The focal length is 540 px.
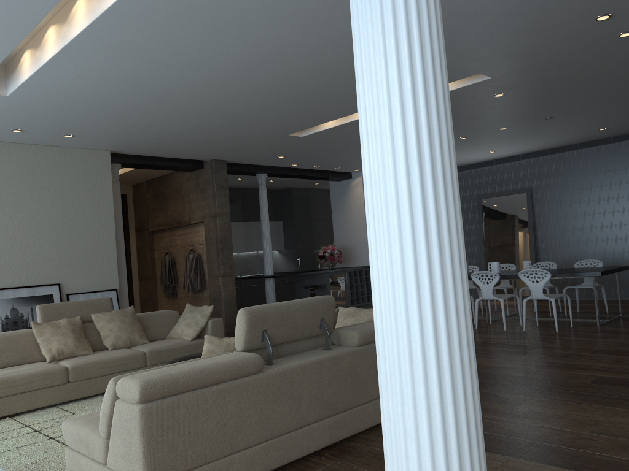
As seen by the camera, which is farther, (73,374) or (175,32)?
(73,374)

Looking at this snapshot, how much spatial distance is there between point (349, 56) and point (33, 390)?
4148mm

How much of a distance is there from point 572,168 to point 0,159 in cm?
967

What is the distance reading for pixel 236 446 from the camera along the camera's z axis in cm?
287

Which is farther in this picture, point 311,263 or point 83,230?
point 311,263

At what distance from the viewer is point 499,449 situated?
320 cm

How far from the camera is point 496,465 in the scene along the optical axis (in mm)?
2965

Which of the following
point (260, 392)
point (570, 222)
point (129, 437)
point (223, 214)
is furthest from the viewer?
point (570, 222)

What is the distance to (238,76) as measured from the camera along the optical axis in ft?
17.1

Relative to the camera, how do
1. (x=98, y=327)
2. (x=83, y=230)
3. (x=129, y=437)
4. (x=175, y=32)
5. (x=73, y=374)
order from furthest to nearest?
(x=83, y=230), (x=98, y=327), (x=73, y=374), (x=175, y=32), (x=129, y=437)

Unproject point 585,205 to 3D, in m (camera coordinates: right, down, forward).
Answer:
(5.16, -0.57, 10.37)

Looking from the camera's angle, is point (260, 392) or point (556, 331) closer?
point (260, 392)

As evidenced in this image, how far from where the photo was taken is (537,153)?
36.5ft

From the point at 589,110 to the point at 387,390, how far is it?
807 centimetres

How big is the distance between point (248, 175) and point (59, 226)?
156 inches

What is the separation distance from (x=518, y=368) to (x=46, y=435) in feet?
13.6

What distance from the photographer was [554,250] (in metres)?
10.8

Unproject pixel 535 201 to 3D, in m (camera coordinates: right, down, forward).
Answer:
(4.48, -0.69, 11.05)

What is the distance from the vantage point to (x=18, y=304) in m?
6.84

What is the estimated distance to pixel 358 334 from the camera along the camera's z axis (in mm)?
3645

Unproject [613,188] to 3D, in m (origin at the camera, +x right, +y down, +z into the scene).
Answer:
(5.51, -0.86, 10.01)

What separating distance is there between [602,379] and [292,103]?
13.7 ft

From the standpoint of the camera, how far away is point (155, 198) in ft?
34.7
